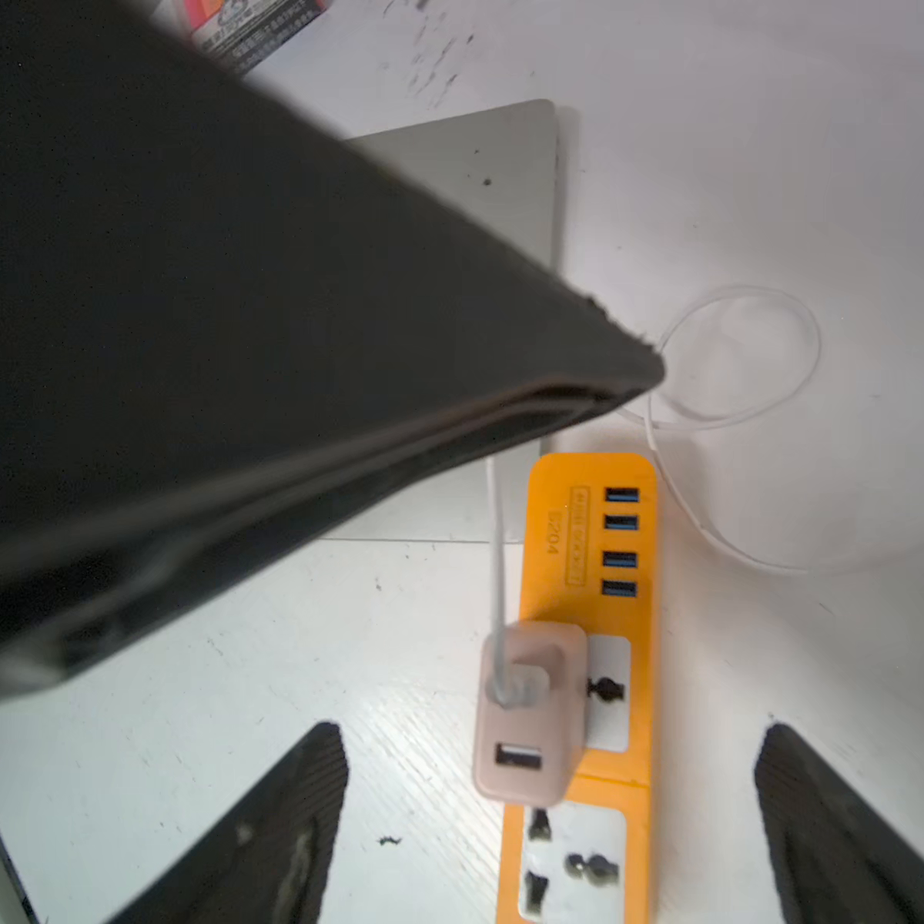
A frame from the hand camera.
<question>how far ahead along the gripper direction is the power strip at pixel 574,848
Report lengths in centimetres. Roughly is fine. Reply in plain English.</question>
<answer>The axial distance from the jaws to the power strip at pixel 574,848 is 4 centimetres.</answer>
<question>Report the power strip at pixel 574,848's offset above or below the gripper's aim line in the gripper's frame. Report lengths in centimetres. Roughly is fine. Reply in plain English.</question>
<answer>The TCP, moving up or down in the gripper frame to center on the power strip at pixel 574,848, needs to go 9 centimetres down.</answer>
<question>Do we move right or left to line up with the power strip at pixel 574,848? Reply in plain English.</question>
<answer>Relative to the gripper, the power strip at pixel 574,848 is on the right.</answer>
